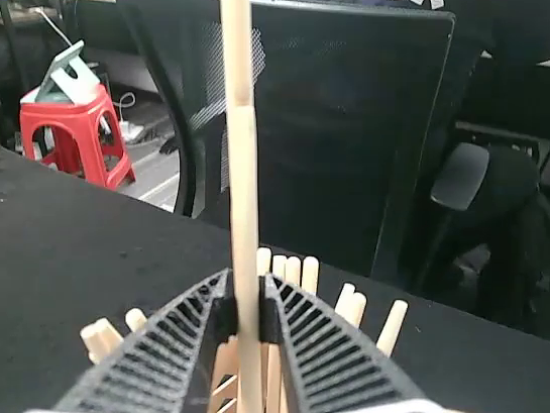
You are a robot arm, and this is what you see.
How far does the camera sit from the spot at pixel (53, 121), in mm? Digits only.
1465
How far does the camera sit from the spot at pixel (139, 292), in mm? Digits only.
393
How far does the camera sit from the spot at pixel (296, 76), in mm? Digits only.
539
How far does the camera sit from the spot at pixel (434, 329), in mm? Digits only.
367
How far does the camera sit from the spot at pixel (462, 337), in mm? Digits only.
361
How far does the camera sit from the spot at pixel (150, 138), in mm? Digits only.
2000
